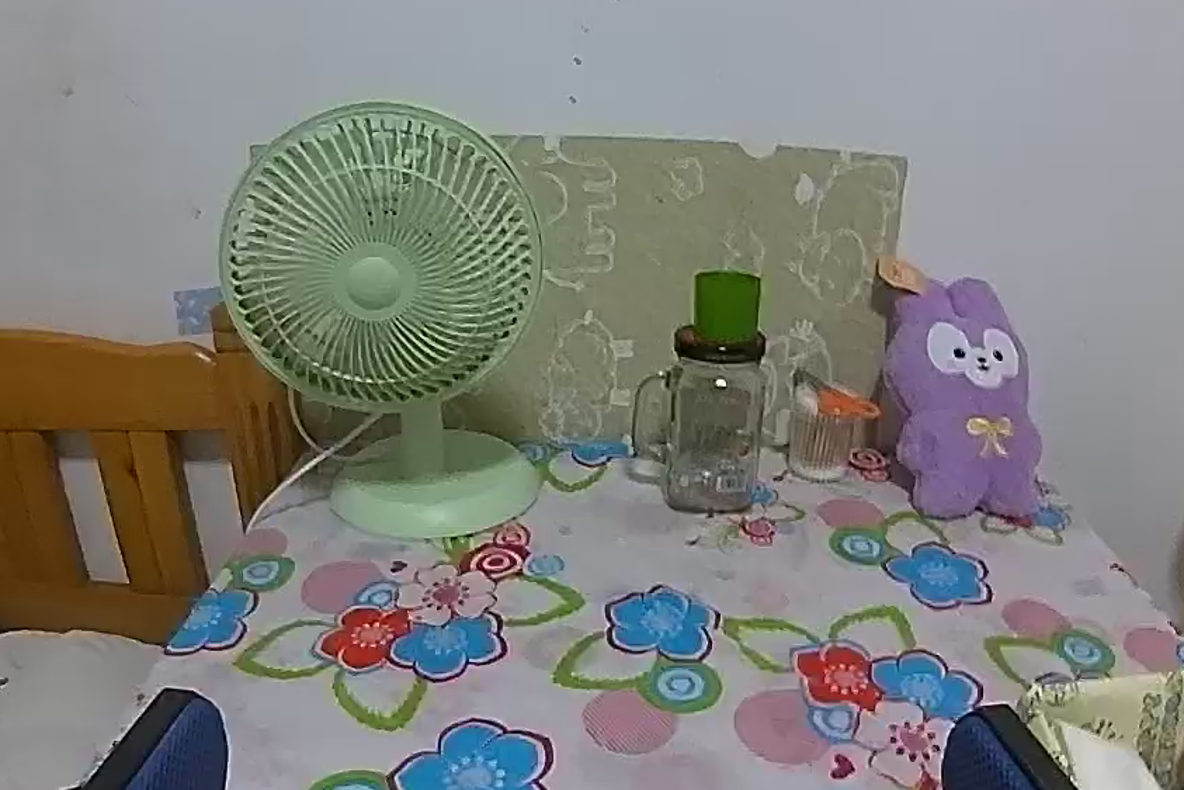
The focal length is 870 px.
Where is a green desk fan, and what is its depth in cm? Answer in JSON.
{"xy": [378, 239], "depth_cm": 51.9}
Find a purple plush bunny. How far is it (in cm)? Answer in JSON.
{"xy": [957, 373], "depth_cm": 68.4}
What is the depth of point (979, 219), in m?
0.733
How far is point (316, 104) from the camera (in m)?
0.696
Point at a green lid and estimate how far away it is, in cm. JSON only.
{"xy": [722, 297], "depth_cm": 63.9}
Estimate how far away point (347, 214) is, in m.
0.514
